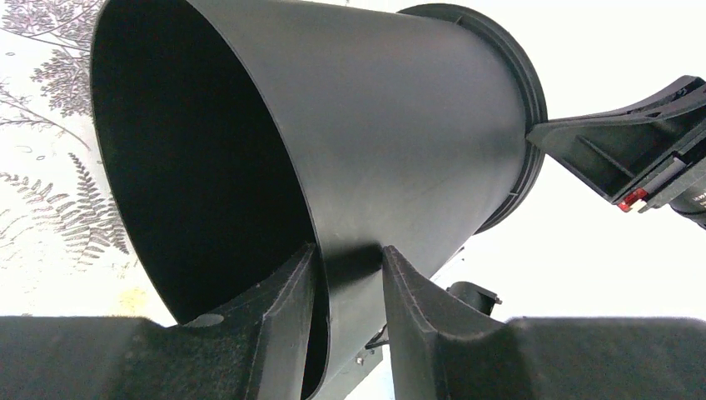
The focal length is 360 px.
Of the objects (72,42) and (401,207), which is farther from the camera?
(72,42)

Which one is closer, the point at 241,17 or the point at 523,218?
the point at 241,17

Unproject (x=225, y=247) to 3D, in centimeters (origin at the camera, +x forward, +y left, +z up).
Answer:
(24.8, 9.0, -3.0)

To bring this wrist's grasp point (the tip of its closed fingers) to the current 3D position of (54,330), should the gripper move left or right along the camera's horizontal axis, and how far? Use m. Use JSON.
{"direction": "left", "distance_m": 0.026}

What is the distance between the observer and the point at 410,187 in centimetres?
15.7

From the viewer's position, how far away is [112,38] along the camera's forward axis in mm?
166

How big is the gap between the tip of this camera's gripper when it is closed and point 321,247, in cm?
3.3

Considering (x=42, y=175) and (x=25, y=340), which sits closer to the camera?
(x=25, y=340)

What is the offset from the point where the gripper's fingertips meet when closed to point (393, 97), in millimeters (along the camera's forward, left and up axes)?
(4, -19, 64)

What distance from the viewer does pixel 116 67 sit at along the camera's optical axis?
0.178 meters

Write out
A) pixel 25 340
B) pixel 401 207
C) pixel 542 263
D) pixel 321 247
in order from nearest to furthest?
pixel 25 340, pixel 321 247, pixel 401 207, pixel 542 263

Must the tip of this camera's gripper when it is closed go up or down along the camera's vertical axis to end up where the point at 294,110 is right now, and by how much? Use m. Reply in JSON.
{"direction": "up", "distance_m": 0.049}

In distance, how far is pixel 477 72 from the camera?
23.2 centimetres

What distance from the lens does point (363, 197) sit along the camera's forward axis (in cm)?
13.3

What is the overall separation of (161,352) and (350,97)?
4.53 inches

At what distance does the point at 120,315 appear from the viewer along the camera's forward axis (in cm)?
26.0

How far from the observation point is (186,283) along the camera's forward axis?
231 millimetres

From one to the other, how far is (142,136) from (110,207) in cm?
7.4

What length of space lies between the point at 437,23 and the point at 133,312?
0.988 ft

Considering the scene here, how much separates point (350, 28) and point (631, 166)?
0.813ft

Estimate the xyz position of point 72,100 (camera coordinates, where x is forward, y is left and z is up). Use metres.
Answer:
(0.227, 0.181, 0.067)

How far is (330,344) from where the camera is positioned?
0.436ft

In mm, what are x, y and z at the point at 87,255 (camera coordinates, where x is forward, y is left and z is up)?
(240, 182, -35)

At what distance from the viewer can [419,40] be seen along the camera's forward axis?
195 mm

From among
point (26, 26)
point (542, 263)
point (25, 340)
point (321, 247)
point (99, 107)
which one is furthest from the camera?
point (542, 263)

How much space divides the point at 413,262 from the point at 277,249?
124mm

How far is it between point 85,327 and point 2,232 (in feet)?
0.819
